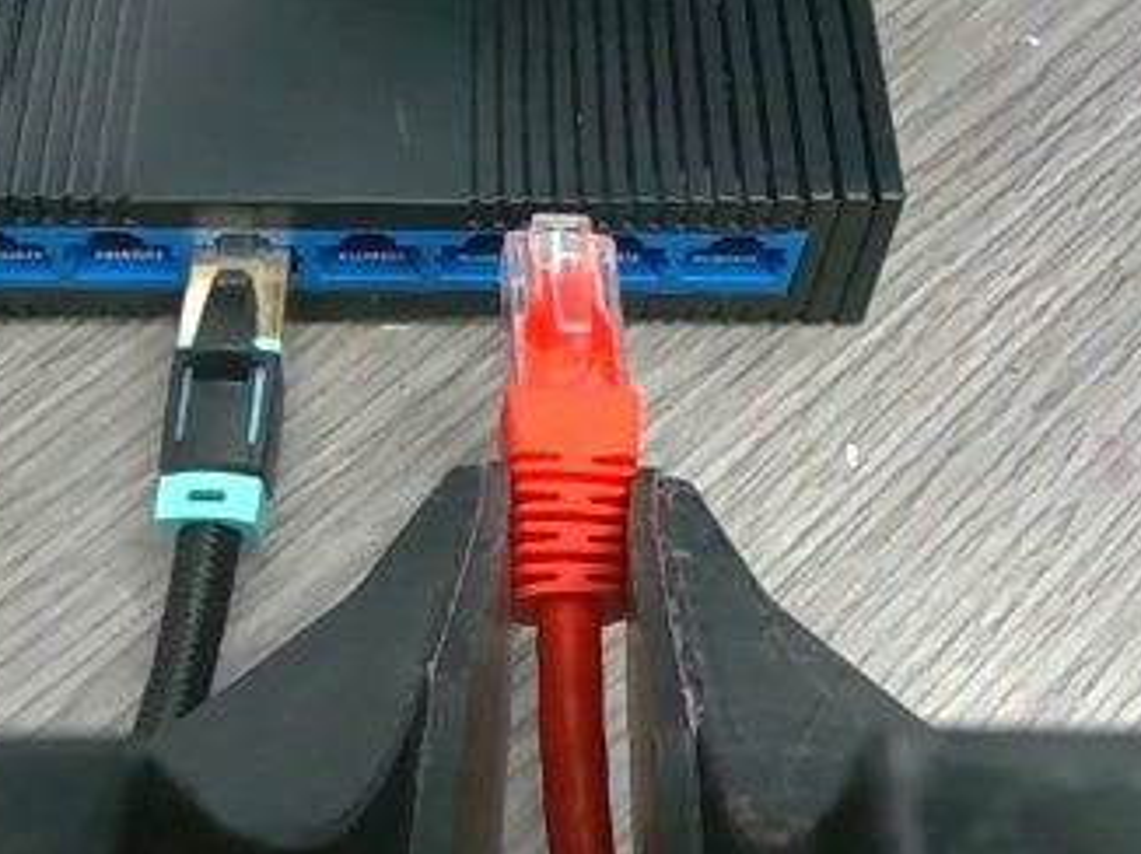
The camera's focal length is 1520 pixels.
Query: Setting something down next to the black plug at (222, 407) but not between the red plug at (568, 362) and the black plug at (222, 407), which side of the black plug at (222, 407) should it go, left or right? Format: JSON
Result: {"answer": "left"}
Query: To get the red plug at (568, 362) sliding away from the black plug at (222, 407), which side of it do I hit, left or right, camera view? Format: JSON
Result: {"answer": "left"}
